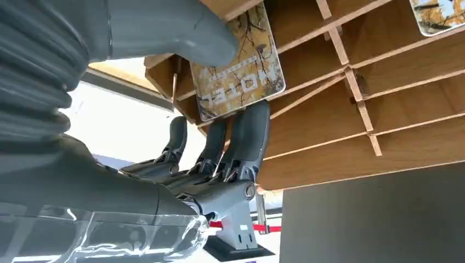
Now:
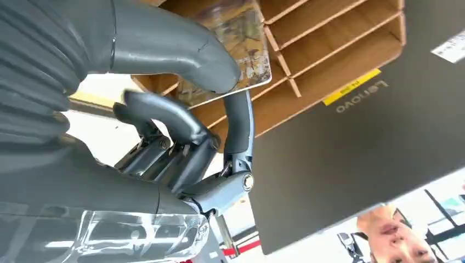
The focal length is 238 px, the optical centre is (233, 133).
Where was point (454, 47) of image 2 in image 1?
out of view
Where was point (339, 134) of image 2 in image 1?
[412, 202]
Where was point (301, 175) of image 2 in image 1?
[344, 231]
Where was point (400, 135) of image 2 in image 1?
out of view
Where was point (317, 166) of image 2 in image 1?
[368, 230]
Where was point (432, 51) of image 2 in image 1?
out of view
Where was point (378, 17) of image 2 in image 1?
out of view
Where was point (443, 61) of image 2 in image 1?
out of view
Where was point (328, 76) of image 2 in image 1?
[422, 146]
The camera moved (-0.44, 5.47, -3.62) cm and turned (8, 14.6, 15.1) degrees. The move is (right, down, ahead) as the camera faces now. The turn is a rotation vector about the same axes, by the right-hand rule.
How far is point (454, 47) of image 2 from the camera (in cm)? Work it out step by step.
Same point in image 1: out of view, so can't triangulate
Depth ≈ 24.9 cm
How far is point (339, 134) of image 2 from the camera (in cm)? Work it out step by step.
Same point in image 1: (412, 202)
Lens distortion: small
With the camera's turn undone = (412, 202) rotated by (-8, -14.6, -15.1) degrees = (349, 189)
Disparity in y = 189 - 134 = 55 px
Pixels from centre = 189 - 133 = 56 px
Depth = (focal length × move down - pixels from centre × move ahead) / disparity = (238 × 5.47 - 56 × (-3.62)) / 55 = (1301.86 - (-202.72)) / 55 = 1504.58 / 55 = 27.4 cm
